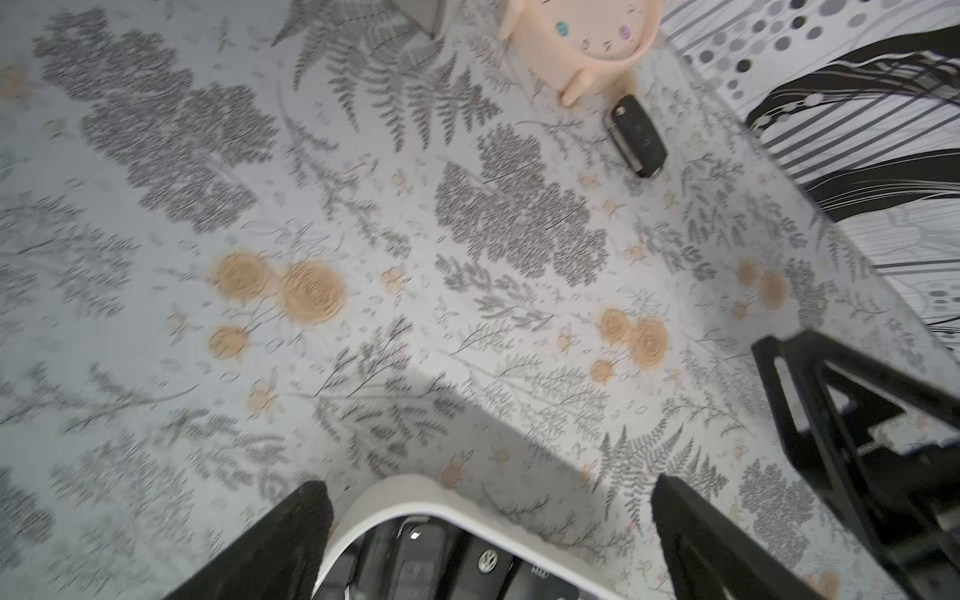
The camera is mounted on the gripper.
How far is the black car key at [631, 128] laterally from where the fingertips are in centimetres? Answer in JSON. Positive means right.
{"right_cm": 12.4}
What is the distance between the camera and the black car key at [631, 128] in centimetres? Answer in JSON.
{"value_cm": 28.7}
